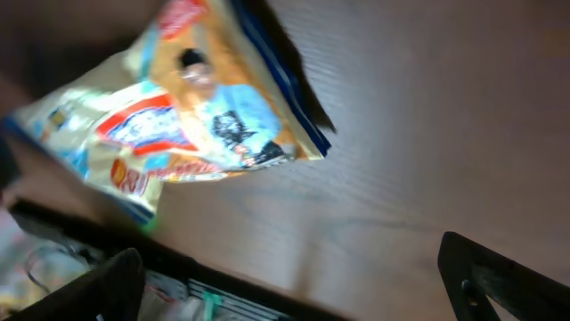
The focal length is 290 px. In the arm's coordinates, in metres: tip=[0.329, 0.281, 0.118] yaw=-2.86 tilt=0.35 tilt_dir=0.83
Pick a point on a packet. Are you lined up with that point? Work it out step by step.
Packet: at (183, 114)
Spot straight below the gripper: (339, 108)
Gap right in the image: about -0.091 m
Gap up in the image: about 0.003 m
Image right, in the arm's axes = (cos(yaw), sin(yaw)) = (cos(-2.86), sin(-2.86)) = (-0.961, -0.278)
Image up, in the arm's axes = (-sin(yaw), cos(yaw)) = (0.278, -0.961)
Move = gap right * image right + gap up * image up = -0.091 * (-0.961, -0.278) + 0.003 * (0.278, -0.961) = (0.088, 0.022) m
New position = tip + move = (0.329, 0.281) + (0.088, 0.022) = (0.417, 0.303) m
Length of the move = sqrt(0.088^2 + 0.022^2) = 0.091 m
Lined up (within 0.02 m)? 0.091 >= 0.02, so no
